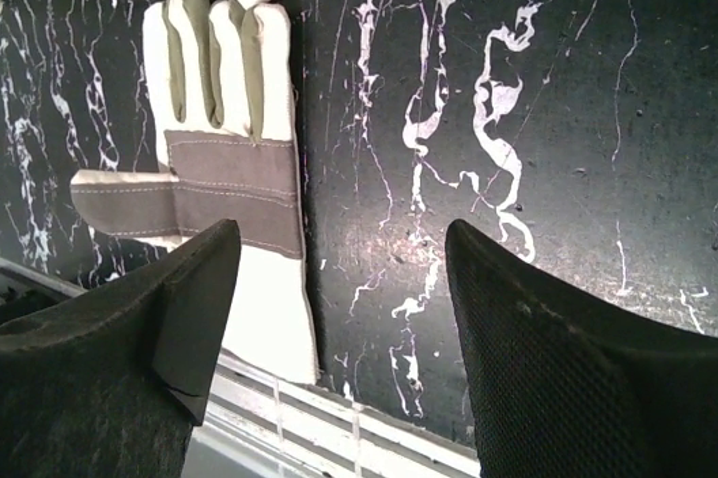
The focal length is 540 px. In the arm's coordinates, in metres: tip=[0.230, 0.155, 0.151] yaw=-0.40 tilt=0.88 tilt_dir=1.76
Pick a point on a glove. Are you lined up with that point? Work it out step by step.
Glove: pixel (216, 63)
Spot straight below the gripper: (503, 161)
Error right in the picture: about -0.182 m
Error up in the picture: about 0.048 m
Picture right, in the arm's axes = (cos(yaw), sin(yaw)) = (cos(-0.40), sin(-0.40)) = (0.921, -0.389)
Picture up, in the arm's axes = (-sin(yaw), cos(yaw)) = (0.389, 0.921)
Move = error right * picture right + error up * picture up = -0.182 * (0.921, -0.389) + 0.048 * (0.389, 0.921) = (-0.149, 0.115) m
New position = tip + move = (0.230, 0.155) + (-0.149, 0.115) = (0.081, 0.270) m
Distance to move = sqrt((-0.149)^2 + 0.115^2) = 0.188 m
Lined up (within 0.02 m)? 0.188 >= 0.02, so no
